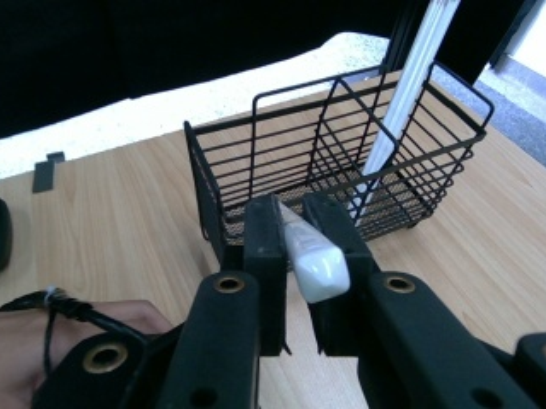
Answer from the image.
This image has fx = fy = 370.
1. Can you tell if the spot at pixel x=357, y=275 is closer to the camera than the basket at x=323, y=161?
yes
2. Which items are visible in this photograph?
Wire basket, white-tipped object, gripper, table, hand
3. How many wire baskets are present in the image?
One
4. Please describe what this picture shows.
A black gripper holds a white-tipped object above a light wooden table, in front of a black wire basket, with part of a person's hand visible at the left.
